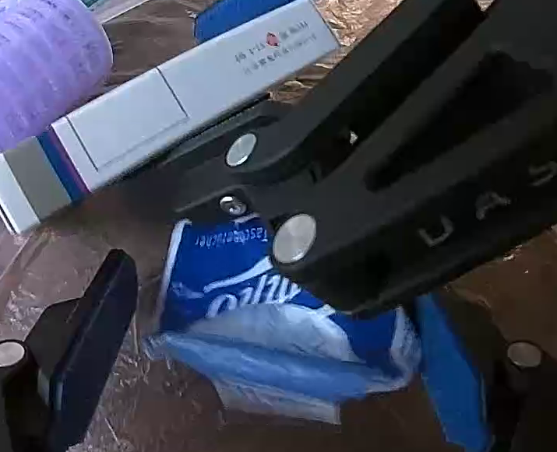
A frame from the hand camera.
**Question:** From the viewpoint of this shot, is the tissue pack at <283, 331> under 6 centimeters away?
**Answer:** no

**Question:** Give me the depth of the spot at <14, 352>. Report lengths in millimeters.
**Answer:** The spot at <14, 352> sits about 76 millimeters away.

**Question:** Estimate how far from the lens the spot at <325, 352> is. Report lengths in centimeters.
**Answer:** Roughly 9.2 centimeters from the viewpoint.

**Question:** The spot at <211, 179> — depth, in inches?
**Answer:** Somewhere near 3.9 inches.

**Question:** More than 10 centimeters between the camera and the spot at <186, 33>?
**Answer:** yes

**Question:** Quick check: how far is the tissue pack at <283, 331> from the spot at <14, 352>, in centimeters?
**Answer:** It's about 5.2 centimeters.

